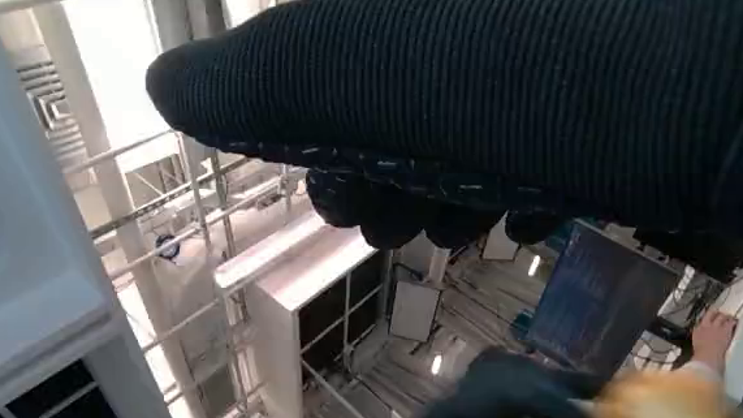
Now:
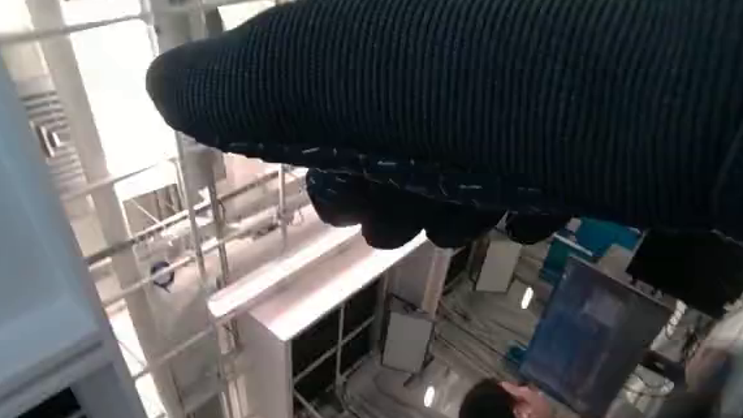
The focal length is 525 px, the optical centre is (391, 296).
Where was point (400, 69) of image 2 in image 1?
on the gripper
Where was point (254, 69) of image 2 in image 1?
on the gripper
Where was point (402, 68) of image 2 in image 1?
on the gripper
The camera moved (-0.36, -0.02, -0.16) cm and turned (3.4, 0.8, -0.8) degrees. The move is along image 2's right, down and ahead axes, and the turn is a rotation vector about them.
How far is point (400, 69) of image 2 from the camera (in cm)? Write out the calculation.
Match in image 1: it moves with the camera, so can't triangulate
Estimated depth ≈ 6.2 cm
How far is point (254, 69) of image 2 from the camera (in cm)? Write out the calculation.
Match in image 1: it moves with the camera, so can't triangulate
Estimated depth ≈ 7.0 cm
